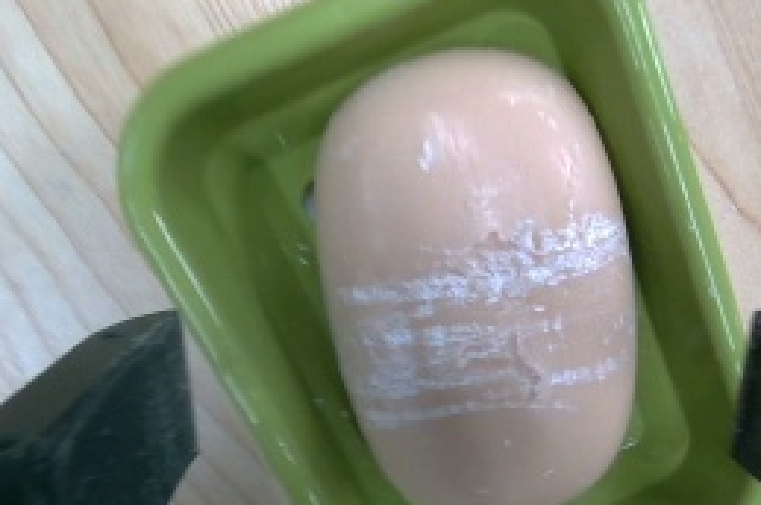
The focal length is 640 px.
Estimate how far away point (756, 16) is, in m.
0.144
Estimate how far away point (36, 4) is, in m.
0.125
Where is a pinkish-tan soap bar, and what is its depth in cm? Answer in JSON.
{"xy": [477, 265], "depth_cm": 10.8}
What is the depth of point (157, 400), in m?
0.083
